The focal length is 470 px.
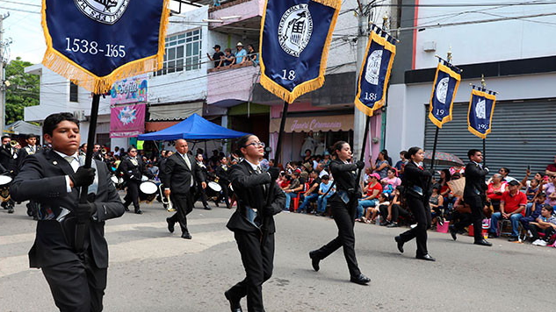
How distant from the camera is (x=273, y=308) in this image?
4.78 metres

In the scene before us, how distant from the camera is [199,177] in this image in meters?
9.32

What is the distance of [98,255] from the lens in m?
3.04

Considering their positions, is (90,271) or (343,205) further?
(343,205)

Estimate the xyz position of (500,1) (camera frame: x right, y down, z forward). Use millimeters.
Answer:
(6933, -4833, 15006)

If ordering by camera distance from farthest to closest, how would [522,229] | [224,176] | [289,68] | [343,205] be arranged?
[224,176] → [522,229] → [343,205] → [289,68]

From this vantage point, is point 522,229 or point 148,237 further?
point 522,229

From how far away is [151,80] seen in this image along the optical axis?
87.8 ft

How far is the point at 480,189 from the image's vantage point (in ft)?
30.7

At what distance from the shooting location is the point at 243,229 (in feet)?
13.7

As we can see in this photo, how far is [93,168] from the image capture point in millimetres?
2940

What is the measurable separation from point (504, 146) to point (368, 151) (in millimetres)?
4640

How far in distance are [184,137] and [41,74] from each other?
2600cm

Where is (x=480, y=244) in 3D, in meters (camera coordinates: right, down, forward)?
(3.99, 1.75, 9.33)

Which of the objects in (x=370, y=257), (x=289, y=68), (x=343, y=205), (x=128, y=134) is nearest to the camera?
(x=289, y=68)

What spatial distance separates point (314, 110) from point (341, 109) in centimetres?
133

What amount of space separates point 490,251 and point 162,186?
6.26 meters

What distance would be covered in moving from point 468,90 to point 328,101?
4.87 meters

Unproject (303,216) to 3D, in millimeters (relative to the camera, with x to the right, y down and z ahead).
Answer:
(722, 1711, 13423)

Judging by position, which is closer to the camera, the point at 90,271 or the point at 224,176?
the point at 90,271

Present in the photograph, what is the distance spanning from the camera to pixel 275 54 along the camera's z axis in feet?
16.5

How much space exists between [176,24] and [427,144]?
15232 millimetres

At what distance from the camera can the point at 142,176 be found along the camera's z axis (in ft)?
41.4
